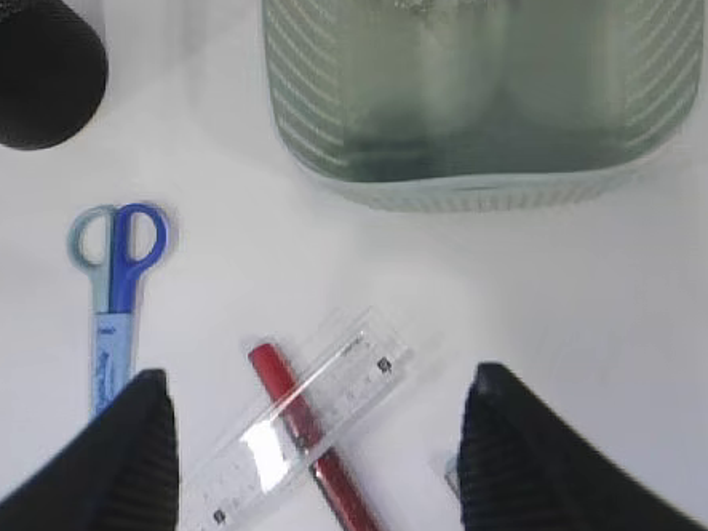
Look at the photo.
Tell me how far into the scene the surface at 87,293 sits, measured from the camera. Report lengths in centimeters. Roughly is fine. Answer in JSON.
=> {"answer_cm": 38}
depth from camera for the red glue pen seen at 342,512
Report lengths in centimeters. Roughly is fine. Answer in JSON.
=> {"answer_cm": 33}
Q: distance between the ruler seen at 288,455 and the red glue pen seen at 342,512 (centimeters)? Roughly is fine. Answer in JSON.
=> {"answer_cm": 3}
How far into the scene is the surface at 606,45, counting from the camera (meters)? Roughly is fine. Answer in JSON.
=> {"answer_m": 0.35}
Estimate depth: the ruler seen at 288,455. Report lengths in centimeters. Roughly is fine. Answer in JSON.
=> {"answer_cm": 34}
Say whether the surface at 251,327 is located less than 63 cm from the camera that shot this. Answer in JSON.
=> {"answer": true}
